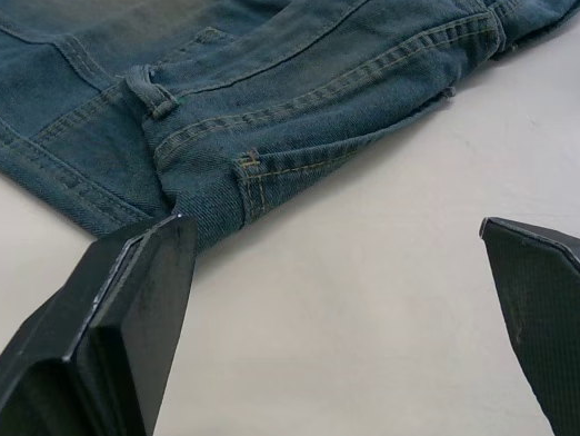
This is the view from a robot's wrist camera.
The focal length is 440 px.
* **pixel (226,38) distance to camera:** 28 cm.
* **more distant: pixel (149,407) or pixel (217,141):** Pixel (217,141).
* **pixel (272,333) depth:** 17 cm.
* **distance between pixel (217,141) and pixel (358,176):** 7 cm.
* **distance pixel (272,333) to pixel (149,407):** 10 cm.
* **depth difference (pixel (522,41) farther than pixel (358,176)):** 7 cm.
